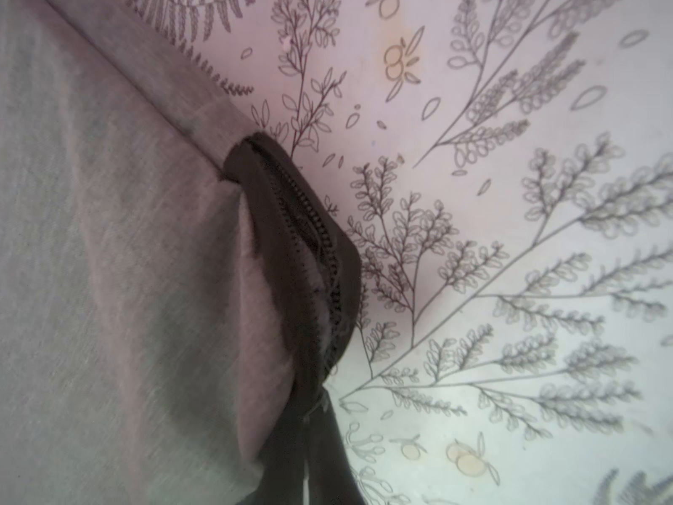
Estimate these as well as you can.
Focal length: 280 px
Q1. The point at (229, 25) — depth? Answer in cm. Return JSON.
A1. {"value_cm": 9.8}

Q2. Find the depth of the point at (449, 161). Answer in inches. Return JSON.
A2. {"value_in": 3.6}

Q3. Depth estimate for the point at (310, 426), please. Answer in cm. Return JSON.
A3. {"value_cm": 7.7}

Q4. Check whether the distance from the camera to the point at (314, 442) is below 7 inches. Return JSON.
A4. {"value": true}

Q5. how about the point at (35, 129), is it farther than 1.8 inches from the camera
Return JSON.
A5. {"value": true}

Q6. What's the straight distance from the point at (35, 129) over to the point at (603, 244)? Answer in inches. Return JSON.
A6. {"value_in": 7.6}

